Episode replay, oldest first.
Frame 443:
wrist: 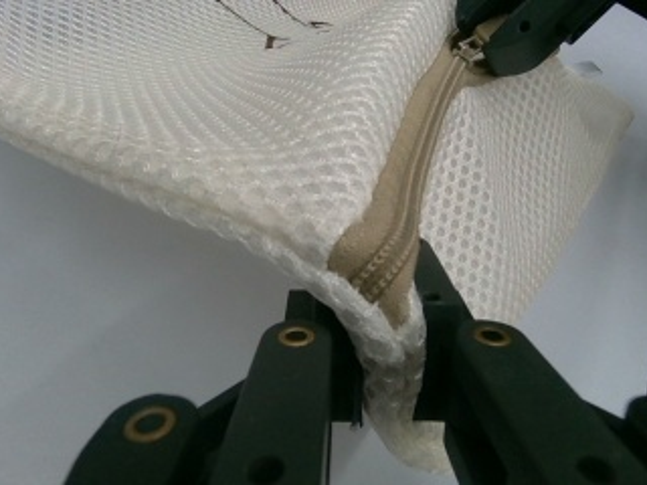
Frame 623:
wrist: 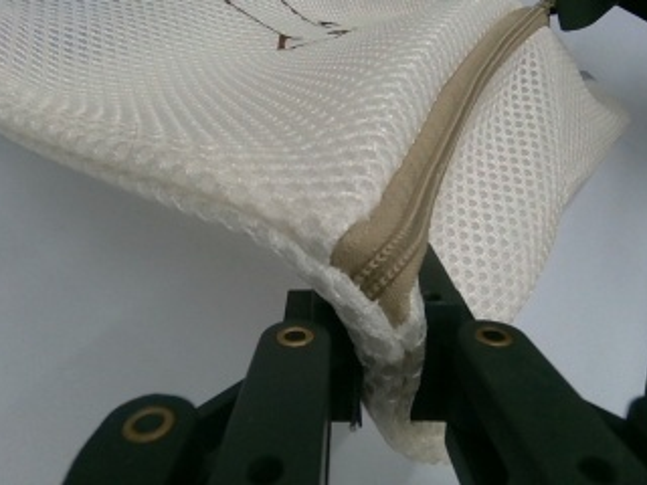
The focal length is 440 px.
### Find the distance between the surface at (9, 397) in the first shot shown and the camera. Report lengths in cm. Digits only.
10.7

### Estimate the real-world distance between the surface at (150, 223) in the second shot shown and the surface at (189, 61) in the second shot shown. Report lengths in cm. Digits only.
6.9

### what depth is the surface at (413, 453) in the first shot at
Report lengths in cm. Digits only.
8.7

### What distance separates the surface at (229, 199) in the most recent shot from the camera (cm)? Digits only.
8.1

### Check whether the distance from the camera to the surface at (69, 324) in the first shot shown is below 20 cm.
yes

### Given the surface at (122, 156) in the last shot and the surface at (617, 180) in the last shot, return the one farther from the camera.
surface at (617, 180) in the last shot

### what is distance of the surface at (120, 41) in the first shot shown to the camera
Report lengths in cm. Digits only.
16.5

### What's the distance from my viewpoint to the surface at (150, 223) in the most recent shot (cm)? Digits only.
15.0

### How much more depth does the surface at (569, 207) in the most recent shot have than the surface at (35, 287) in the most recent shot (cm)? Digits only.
9.2

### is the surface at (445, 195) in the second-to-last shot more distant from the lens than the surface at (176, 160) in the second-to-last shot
yes

